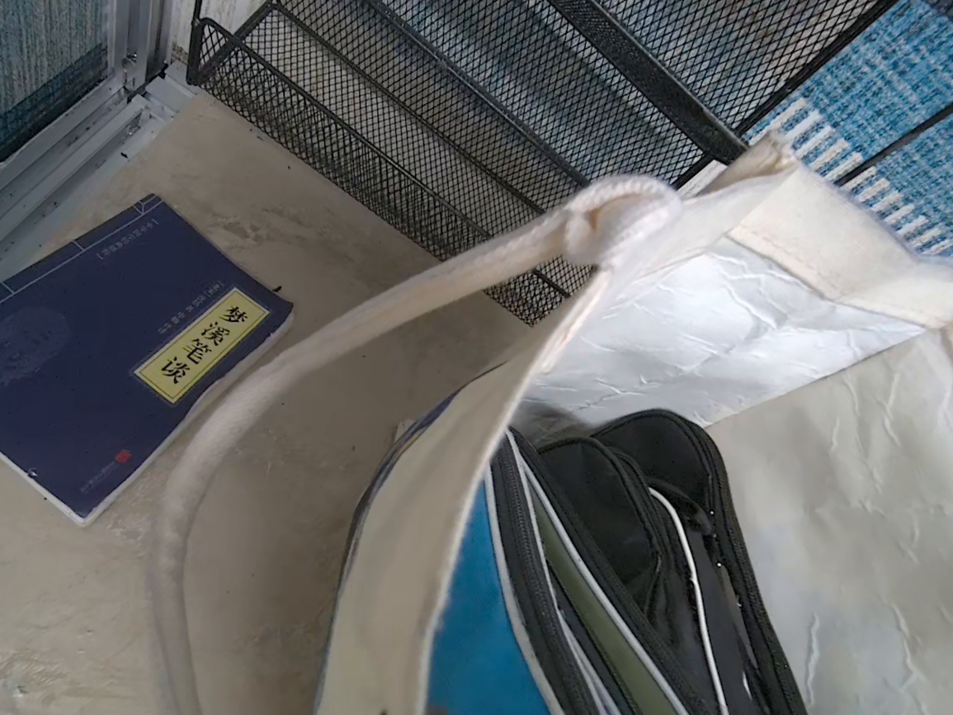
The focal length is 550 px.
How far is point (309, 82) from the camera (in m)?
0.461
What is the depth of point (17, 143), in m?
0.378
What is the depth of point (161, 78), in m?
0.466
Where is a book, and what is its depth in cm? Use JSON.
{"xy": [77, 363], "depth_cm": 33.3}
